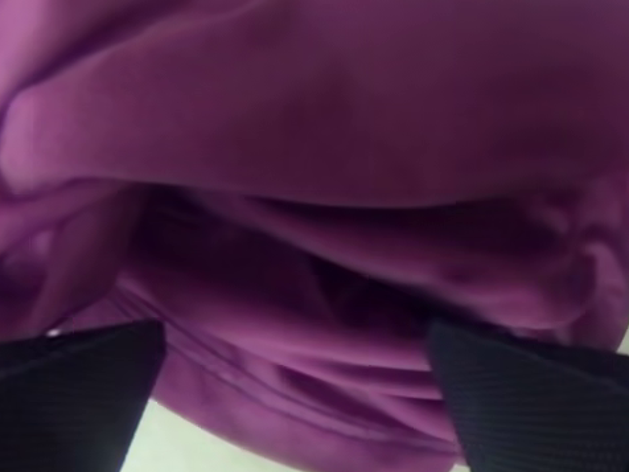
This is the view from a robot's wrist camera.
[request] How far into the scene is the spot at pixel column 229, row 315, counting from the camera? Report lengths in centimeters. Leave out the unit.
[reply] 11.7
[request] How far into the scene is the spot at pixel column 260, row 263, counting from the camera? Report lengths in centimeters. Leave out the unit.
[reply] 12.2
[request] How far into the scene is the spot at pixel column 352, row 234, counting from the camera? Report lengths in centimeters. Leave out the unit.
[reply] 12.5
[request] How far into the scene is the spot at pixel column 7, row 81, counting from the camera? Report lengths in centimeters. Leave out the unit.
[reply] 8.5
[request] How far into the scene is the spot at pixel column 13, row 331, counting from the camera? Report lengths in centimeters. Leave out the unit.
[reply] 9.2
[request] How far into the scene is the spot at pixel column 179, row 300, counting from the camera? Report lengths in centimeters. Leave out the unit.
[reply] 11.5
